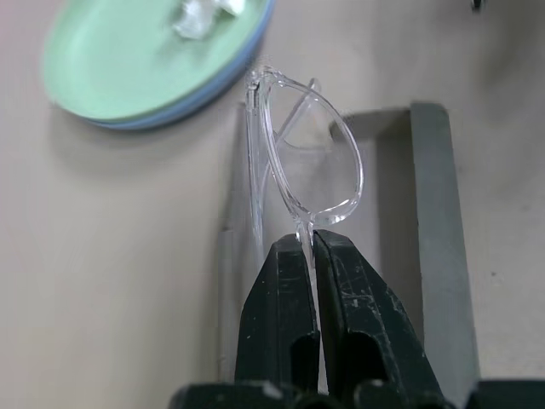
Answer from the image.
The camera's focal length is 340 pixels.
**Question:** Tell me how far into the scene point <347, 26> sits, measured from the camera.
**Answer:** 221 millimeters

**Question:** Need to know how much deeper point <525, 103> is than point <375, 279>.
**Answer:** 98 millimeters

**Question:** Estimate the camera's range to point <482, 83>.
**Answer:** 180 millimeters

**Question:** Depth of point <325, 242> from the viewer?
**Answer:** 86 millimeters

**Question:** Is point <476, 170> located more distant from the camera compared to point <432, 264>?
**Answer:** yes

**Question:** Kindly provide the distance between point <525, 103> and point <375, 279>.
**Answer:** 160 millimeters

